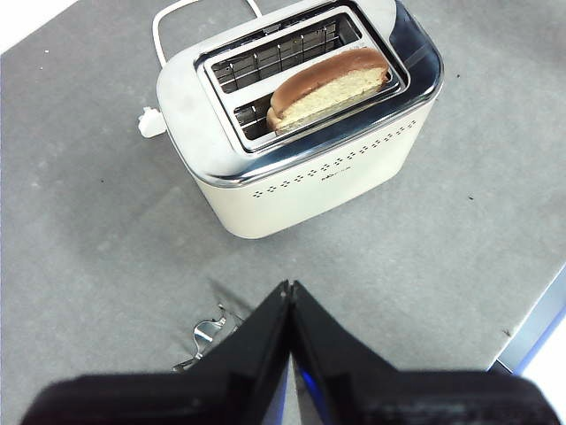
Query: Of the two, pixel column 149, row 188 and pixel column 335, row 125, which is closest to the camera?
Result: Pixel column 335, row 125.
Query: Compute the depth of pixel column 416, row 203 in camera coordinates. [centimetres]
Result: Approximately 50.7 cm.
Query: What distance separates pixel column 26, row 291 from pixel column 151, row 171? [centimetres]
Result: Approximately 20.6 cm.
